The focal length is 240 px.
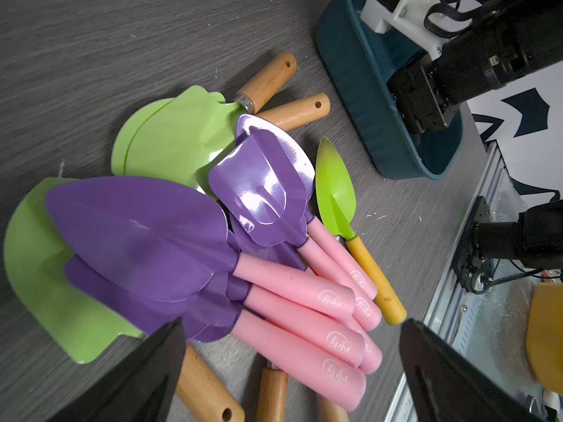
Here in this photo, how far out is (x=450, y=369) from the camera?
2.78 inches

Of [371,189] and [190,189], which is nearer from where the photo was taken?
[190,189]

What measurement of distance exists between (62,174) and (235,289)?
132mm

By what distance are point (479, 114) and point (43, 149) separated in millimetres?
807

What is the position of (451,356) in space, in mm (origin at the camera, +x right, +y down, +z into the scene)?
(53, 43, 73)

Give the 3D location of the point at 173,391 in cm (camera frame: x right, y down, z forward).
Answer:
(-4.2, 6.6, 9.6)

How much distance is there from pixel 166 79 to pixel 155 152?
6.2 centimetres

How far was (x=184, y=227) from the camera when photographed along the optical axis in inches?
6.42

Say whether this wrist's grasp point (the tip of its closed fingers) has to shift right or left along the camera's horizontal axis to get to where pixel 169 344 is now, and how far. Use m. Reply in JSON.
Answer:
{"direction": "left", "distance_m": 0.045}

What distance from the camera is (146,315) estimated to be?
0.475 ft

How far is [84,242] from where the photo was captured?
0.438ft

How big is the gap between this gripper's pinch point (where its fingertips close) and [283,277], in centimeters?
8.4

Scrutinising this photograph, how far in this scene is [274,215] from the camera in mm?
207

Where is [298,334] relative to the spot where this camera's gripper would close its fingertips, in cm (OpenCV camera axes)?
(1.0, 3.9, 8.3)

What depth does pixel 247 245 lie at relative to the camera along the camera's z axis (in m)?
0.196

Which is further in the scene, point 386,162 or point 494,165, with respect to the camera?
point 494,165

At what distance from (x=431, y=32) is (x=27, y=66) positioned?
0.311 meters

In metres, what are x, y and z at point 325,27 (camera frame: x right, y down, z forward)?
(0.049, -0.190, 0.253)

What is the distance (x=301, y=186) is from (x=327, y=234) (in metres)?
0.053

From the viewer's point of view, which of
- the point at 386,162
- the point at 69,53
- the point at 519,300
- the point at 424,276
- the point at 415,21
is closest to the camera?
the point at 69,53

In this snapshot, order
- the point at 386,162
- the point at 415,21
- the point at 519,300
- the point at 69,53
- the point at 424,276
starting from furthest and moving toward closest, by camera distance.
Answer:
the point at 519,300
the point at 424,276
the point at 386,162
the point at 415,21
the point at 69,53

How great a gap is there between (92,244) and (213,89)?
146 mm

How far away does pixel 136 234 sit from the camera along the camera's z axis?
147mm

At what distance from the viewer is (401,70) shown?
22.5cm

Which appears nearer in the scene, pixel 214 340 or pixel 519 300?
pixel 214 340

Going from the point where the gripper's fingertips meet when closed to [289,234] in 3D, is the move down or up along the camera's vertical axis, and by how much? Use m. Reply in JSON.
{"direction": "up", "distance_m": 0.027}

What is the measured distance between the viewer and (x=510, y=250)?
0.394 m
